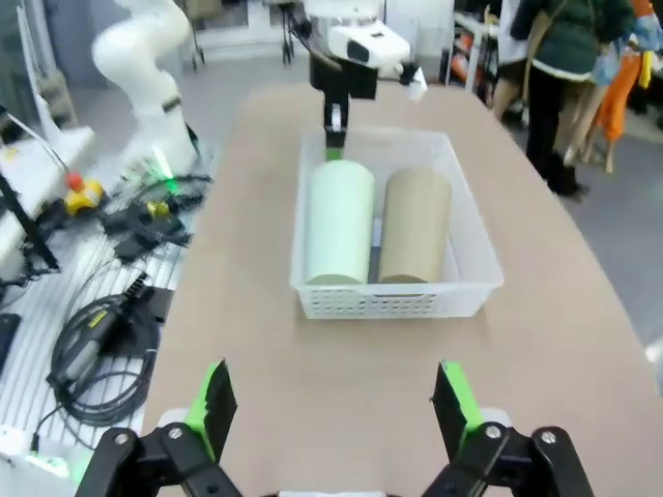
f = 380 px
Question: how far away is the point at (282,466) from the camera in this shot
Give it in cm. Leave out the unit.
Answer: 30.2

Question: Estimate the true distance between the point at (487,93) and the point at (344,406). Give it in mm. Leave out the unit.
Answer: 2807

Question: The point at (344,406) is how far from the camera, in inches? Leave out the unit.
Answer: 13.5

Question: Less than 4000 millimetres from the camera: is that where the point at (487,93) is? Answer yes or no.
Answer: yes

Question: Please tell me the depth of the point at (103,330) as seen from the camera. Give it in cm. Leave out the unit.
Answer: 50.7

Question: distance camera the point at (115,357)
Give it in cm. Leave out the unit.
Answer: 52.4

